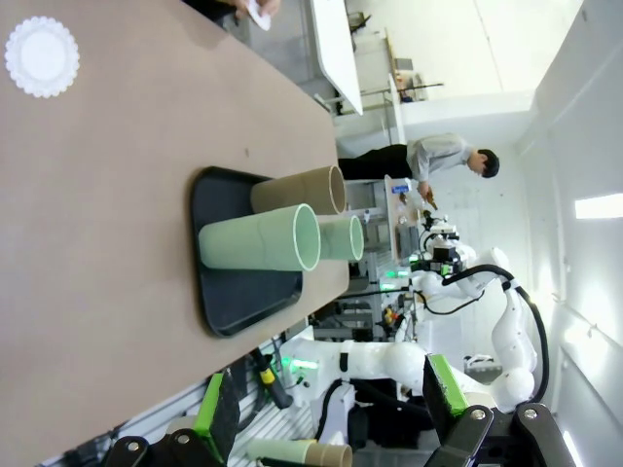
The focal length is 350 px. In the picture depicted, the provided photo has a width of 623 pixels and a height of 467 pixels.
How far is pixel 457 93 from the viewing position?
14.033 ft

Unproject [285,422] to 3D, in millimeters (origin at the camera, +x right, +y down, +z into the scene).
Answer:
(-76, 540, 951)

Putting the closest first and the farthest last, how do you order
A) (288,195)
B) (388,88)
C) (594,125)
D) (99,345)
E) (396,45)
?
(99,345) → (288,195) → (594,125) → (388,88) → (396,45)

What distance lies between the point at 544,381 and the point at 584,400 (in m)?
2.602

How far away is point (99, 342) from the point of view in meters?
0.321

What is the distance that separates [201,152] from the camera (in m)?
0.516

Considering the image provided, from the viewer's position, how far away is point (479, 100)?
363.8cm

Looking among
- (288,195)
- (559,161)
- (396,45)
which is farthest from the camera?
(396,45)

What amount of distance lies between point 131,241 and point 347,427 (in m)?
2.321

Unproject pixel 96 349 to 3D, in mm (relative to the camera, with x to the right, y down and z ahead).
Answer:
(-226, 117, 315)

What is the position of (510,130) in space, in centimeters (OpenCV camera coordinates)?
(261.1, -142.3, 401.4)

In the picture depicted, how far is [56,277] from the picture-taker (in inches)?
11.13

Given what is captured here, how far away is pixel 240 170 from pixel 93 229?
326mm

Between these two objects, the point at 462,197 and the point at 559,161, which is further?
the point at 462,197

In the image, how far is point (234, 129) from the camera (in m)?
0.605

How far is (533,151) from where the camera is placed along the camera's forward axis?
12.685 feet

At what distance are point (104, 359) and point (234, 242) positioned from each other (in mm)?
221

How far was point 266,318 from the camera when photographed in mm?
623

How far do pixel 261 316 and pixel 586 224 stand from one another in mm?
3154

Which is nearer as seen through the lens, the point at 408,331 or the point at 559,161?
the point at 408,331

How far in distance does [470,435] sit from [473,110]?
4.313m

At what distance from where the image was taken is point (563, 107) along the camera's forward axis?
2691mm

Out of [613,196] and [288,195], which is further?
[613,196]
